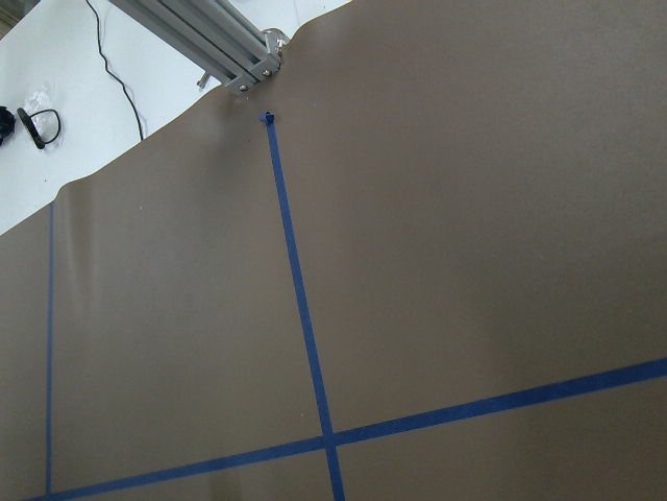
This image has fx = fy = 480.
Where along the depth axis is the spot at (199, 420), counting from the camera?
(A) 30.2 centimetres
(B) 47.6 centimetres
B

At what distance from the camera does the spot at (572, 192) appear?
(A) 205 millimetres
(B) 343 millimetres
B

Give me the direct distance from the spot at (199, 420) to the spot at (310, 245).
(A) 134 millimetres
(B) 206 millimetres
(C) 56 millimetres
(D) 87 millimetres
B

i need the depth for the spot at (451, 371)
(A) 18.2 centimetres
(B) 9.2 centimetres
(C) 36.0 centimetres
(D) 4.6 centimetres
C

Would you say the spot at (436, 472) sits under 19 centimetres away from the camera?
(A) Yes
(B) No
B

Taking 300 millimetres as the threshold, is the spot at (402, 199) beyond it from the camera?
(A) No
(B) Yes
B

